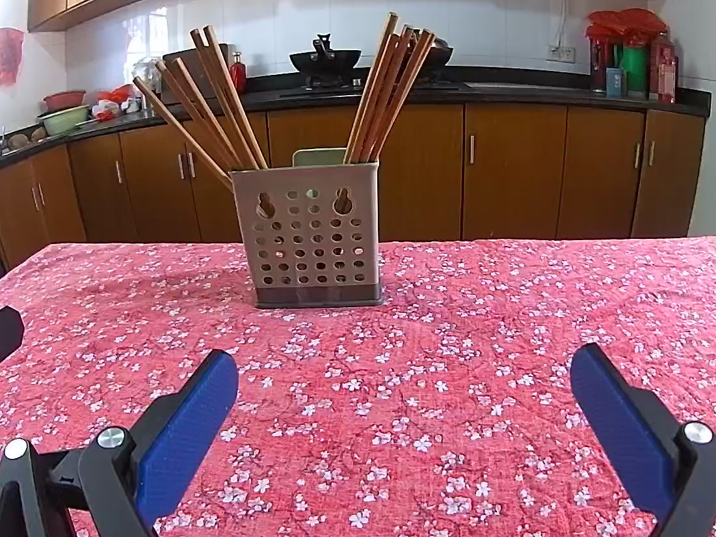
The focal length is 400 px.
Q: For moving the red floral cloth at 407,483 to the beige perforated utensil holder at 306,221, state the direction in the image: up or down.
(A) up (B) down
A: A
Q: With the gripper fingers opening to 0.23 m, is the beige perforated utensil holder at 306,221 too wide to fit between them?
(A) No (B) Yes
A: A
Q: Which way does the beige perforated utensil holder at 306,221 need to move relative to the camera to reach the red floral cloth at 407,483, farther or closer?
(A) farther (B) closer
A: B
